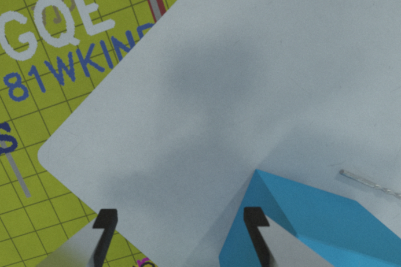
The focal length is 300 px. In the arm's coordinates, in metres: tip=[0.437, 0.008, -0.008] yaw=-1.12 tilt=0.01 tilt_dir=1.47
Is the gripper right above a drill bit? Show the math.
Drill bit: pixel (374, 185)
Going straight down, the gripper lands at: (180, 166)
Offset right in the image ≈ 0.130 m
Offset up in the image ≈ -0.015 m
Image right, in the arm's axes = (cos(yaw), sin(yaw)) = (cos(-1.12), sin(-1.12)) = (0.436, -0.900)
Image up, in the arm's axes = (-sin(yaw), cos(yaw)) = (0.900, 0.436)
Move = offset right × image right + offset up × image up = 0.130 × (0.436, -0.900) + (-0.015) × (0.900, 0.436) = (0.043, -0.124) m
Target = tip + move = (0.437, 0.008) + (0.043, -0.124) = (0.480, -0.116) m
Distance to move = √(0.043² + (-0.124)²) = 0.131 m
Lined up (within 0.02 m)? 0.131 ≥ 0.02, so no
